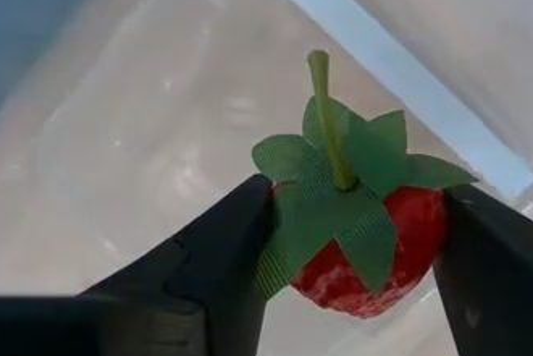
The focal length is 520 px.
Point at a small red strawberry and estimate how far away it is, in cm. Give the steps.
Pixel: (357, 238)
Edges: (253, 149), (433, 257)
Size in pixels = sqrt((433 - 253)^2 + (257 - 149)^2) = 210 px
Actual size ≈ 3.9 cm
Distance = focal length * actual size / size in pixels = 520 * 3.9 / 210 = 9.7 cm
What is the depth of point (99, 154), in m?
0.170
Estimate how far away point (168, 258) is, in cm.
6.8
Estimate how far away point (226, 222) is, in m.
0.080
